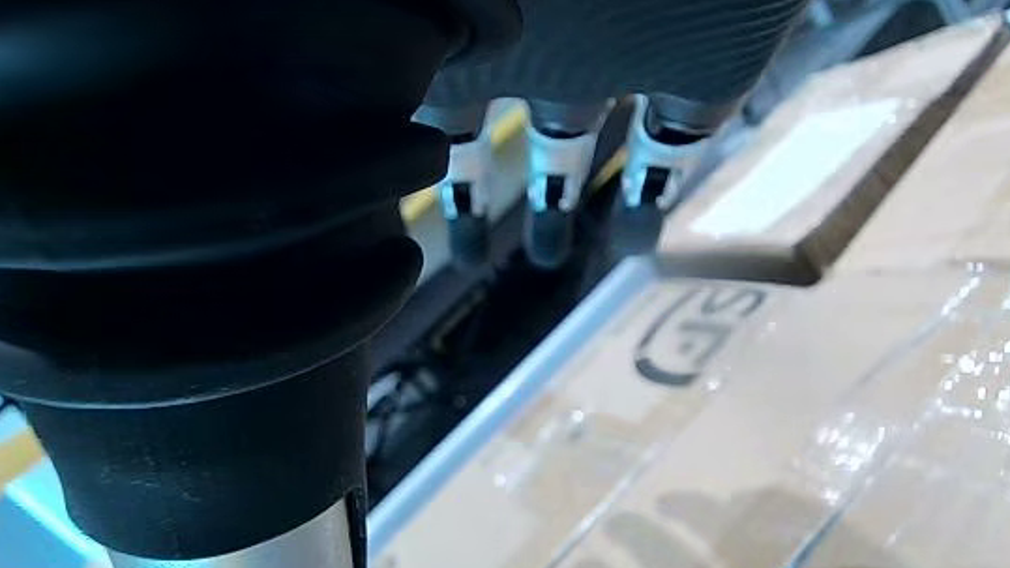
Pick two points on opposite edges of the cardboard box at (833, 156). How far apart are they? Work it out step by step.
Actual size ~ 24.9 cm
Endpoints: (716, 274), (968, 22)
Size in the image = sqrt((968 - 716)**2 + (274 - 22)**2) = 356 px
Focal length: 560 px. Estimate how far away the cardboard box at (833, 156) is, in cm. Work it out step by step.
Depth = focal length * actual size / size in the image = 560 * 24.9 / 356 = 39.2 cm
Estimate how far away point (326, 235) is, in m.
0.061
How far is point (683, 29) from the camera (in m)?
0.079
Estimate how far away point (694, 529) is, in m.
0.214
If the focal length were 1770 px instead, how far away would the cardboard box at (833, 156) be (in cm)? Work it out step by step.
Depth = focal length * actual size / size in the image = 1770 * 24.9 / 356 = 123.8 cm
